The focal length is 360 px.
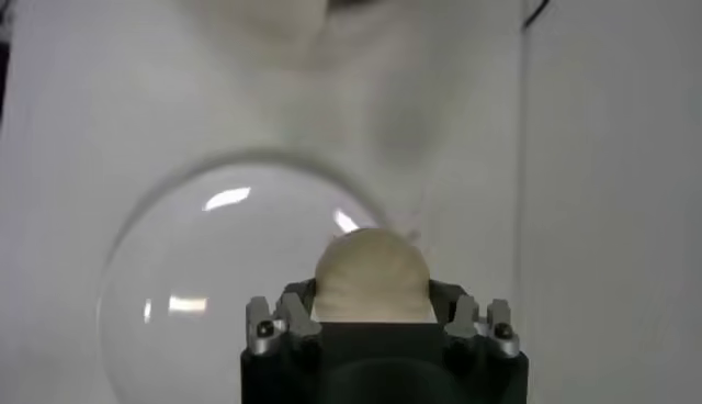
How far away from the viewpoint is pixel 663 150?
331 mm

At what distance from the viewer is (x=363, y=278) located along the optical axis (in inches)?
8.92

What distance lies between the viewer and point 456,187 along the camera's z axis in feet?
1.376

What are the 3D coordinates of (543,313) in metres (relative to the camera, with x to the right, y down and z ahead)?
(0.230, 0.131, 0.442)

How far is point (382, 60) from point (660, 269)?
33.8 centimetres

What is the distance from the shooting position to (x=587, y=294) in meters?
0.401

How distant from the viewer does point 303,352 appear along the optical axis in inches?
5.67

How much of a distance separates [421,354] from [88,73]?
390mm

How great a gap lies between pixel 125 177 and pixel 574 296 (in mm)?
498

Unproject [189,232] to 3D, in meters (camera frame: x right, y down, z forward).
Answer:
(-0.161, 0.025, 0.353)

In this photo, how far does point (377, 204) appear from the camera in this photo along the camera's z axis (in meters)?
0.395

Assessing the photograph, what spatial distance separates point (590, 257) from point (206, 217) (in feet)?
1.346

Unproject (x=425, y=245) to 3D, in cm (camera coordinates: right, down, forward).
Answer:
(7.9, 4.4, 41.2)

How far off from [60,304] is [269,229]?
0.201 m

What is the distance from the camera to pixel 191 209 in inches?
13.89

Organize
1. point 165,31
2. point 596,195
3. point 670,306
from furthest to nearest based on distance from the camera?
point 596,195, point 165,31, point 670,306

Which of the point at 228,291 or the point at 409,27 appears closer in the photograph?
the point at 228,291

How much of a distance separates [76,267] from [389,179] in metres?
0.318

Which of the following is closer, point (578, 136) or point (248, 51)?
point (248, 51)

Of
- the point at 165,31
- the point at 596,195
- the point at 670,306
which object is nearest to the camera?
the point at 670,306

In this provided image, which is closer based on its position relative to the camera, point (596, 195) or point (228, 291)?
point (228, 291)

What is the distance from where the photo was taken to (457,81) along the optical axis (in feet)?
1.379

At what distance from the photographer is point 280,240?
37.1cm
